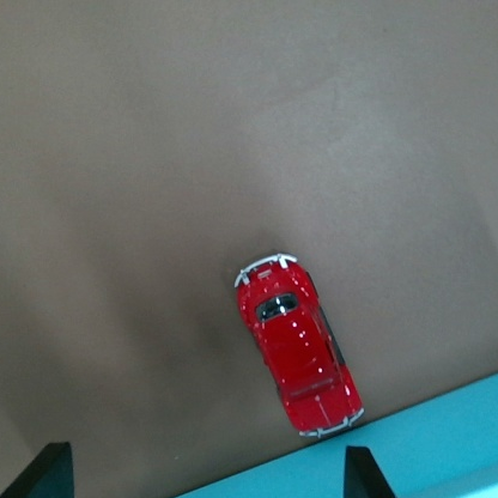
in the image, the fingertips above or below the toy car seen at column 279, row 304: below
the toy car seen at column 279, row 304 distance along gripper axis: 0.097 metres
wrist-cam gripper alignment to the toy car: 0.031 metres to the right and 0.040 metres up
